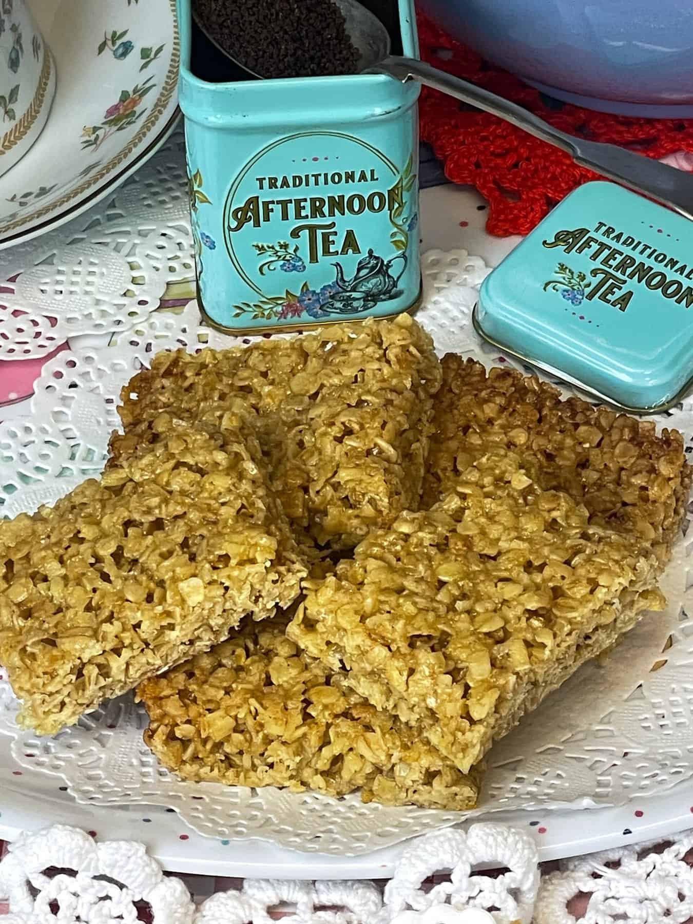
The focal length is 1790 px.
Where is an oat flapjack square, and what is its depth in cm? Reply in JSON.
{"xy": [476, 606], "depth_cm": 37.2}
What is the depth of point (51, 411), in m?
0.451
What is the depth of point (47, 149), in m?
0.491
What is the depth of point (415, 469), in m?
0.407
